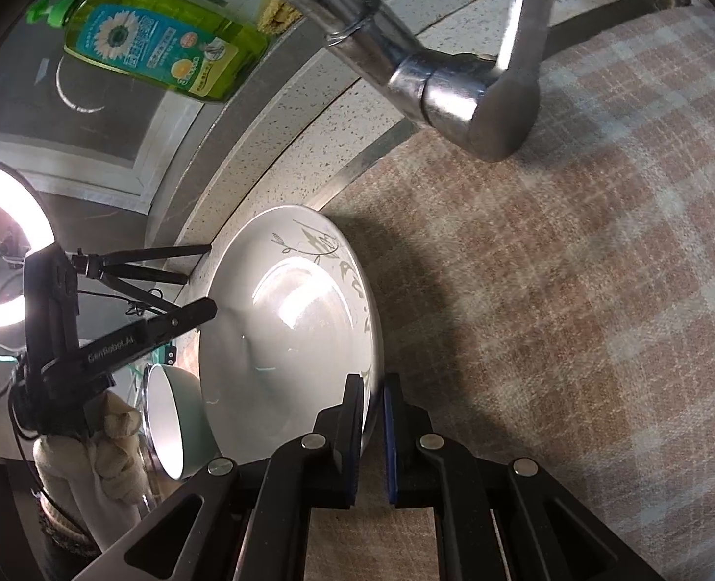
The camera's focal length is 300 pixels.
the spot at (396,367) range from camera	13.7 centimetres
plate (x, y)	(292,348)
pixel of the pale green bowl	(169,419)
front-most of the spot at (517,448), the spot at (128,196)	The spot at (517,448)
